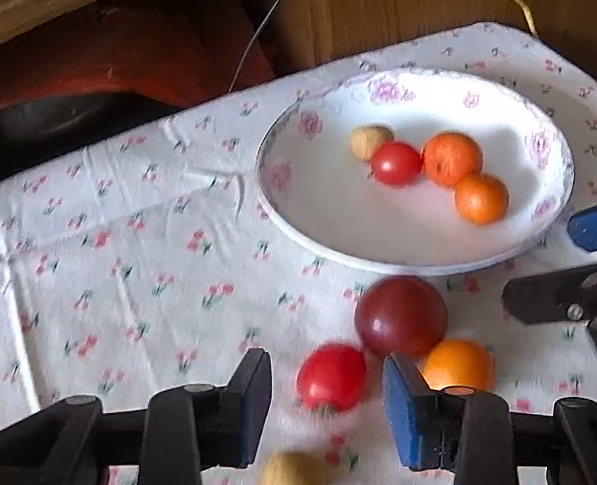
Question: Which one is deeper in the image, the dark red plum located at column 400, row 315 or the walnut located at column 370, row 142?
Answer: The walnut.

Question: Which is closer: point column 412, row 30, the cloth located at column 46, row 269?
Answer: The cloth located at column 46, row 269.

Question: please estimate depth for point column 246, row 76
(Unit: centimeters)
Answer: Approx. 50.2 cm.

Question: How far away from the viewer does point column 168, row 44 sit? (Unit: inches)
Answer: Approx. 17.2 in.

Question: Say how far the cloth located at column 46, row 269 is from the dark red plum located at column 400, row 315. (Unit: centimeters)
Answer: Approx. 21.7 cm.

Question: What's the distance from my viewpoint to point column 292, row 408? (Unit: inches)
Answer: Approx. 9.4 in.

